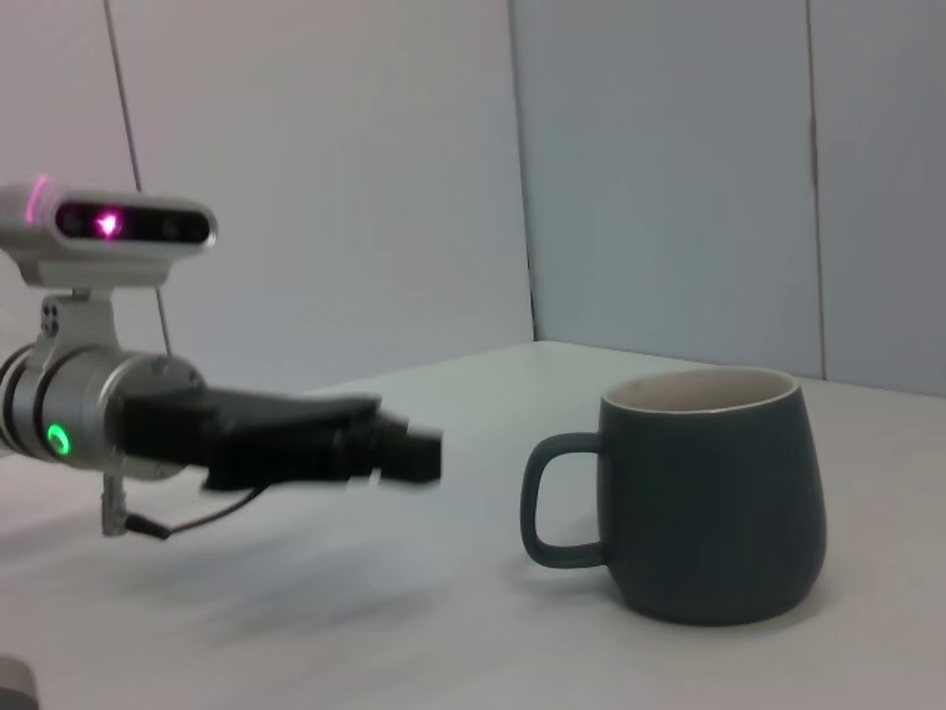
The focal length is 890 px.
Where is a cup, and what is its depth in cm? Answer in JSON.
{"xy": [711, 503], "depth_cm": 35.0}
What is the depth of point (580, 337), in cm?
92.5
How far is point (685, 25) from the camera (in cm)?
72.8
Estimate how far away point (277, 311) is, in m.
0.825
